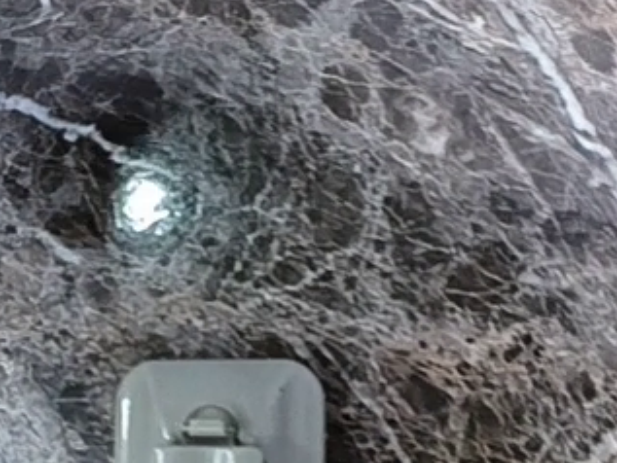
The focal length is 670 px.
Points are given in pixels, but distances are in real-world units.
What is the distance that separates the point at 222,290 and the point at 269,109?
0.055 metres

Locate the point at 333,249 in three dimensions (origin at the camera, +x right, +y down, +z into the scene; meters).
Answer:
(0.007, 0.005, 0.176)

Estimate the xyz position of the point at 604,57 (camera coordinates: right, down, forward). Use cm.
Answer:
(9.6, -5.8, 19.8)

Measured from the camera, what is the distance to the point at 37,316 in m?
0.171

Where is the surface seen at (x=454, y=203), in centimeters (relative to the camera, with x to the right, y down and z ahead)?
(4.0, -0.8, 18.1)

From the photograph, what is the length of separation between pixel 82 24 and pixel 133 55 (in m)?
0.024

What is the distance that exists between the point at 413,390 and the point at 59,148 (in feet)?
0.401

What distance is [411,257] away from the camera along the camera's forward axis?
0.176 metres

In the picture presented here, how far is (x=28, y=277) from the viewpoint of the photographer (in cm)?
17.5

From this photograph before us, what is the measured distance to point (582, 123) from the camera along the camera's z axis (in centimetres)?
19.0

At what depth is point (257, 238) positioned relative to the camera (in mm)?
178

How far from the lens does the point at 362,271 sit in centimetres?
17.4

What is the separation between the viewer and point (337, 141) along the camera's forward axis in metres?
0.188

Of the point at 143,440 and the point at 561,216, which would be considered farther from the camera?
the point at 561,216

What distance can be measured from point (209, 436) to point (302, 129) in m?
0.092

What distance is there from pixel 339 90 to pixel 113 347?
9.7cm

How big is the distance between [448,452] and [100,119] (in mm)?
136

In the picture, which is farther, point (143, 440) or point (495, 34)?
point (495, 34)

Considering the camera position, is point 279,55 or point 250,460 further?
point 279,55

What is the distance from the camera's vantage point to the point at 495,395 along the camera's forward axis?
16.3cm

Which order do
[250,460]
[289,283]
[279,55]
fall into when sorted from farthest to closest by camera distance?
[279,55] → [289,283] → [250,460]

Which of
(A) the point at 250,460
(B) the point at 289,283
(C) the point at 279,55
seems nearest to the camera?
(A) the point at 250,460

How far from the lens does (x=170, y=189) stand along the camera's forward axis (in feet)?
0.601
